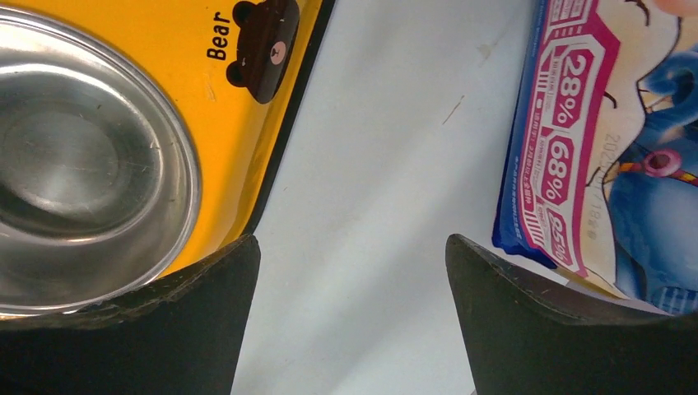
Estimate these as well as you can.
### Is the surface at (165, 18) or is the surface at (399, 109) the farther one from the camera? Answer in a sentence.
Measured from the camera, the farther of the surface at (165, 18) and the surface at (399, 109) is the surface at (399, 109).

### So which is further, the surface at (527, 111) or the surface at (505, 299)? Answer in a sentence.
In terms of distance to the camera, between the surface at (527, 111) and the surface at (505, 299) the larger belongs to the surface at (527, 111).

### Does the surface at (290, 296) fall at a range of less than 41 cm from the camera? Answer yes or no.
yes

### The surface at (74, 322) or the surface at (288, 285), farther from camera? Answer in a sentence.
Between the surface at (74, 322) and the surface at (288, 285), the one lying at greater depth is the surface at (288, 285).

